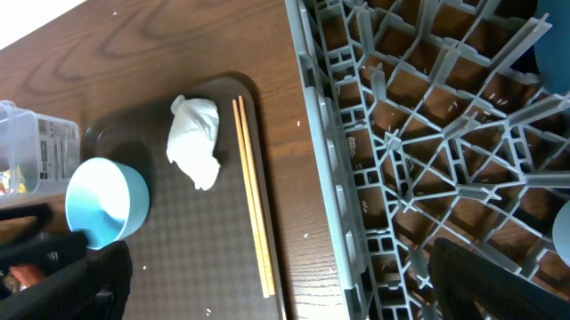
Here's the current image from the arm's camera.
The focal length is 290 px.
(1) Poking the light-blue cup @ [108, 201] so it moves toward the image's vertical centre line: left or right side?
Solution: left
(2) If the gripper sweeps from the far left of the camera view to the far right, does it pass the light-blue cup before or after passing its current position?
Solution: before
